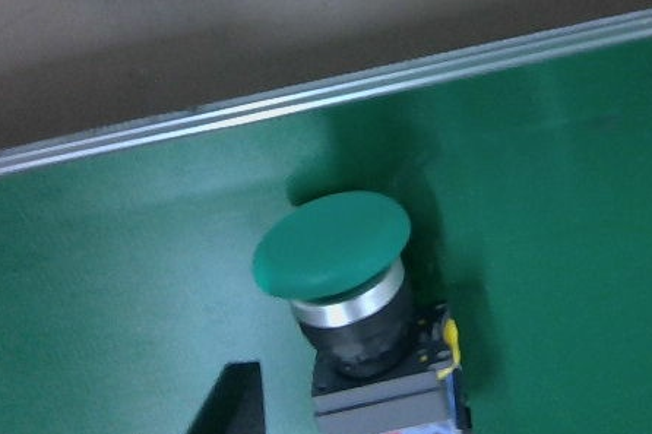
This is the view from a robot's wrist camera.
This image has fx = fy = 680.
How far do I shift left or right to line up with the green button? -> left 29 mm
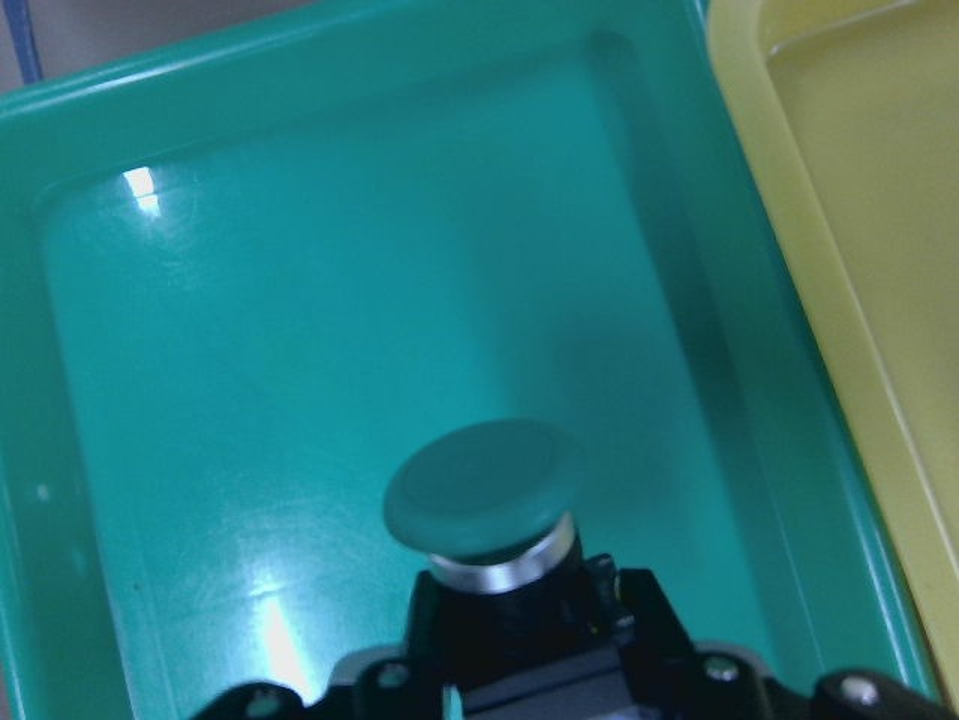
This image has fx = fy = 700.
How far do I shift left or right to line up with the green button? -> left 11 mm
